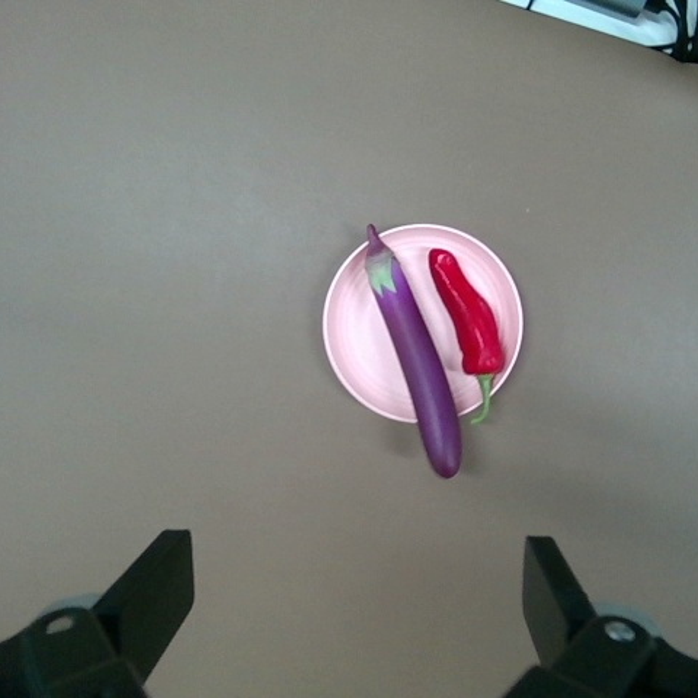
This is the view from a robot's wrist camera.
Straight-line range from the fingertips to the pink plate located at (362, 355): 43cm.
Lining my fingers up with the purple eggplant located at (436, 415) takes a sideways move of 5cm to the right.
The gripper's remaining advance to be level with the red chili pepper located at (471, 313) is 39cm.
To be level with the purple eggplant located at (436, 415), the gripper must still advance 36cm.
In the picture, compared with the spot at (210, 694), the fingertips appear higher.
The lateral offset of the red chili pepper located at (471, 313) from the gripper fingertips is 8cm to the right.
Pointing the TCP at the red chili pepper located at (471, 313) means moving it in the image up.
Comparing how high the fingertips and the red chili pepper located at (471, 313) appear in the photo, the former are lower.
